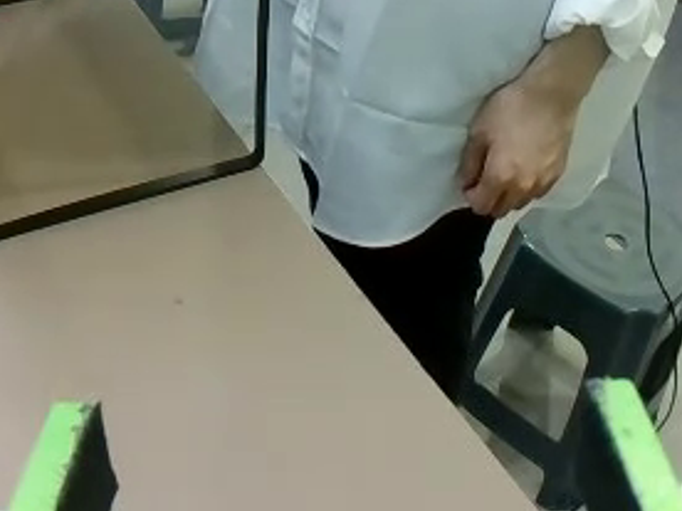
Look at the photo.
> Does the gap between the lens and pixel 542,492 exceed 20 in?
Yes
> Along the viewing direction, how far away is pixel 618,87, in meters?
0.685
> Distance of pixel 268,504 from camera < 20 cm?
No
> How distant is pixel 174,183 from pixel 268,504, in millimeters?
237
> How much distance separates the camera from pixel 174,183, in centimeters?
55.8
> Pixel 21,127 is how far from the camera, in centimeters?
59.1
